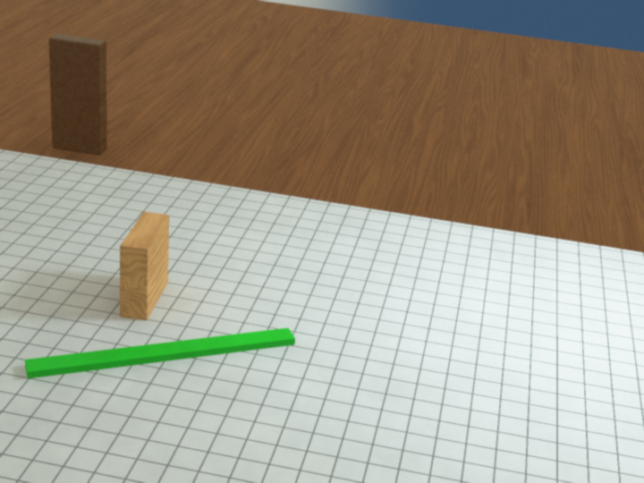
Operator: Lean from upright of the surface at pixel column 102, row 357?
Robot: 90 degrees.
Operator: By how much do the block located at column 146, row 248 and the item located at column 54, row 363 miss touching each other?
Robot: 2 inches.
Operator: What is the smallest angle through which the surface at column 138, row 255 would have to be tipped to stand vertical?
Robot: 0 degrees.
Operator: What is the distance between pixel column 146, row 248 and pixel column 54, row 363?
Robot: 6 inches.
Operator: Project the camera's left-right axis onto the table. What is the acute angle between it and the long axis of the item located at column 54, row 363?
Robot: 20 degrees.
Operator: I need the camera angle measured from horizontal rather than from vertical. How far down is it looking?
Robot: 26 degrees.
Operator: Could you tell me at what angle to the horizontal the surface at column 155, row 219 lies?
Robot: 0 degrees.
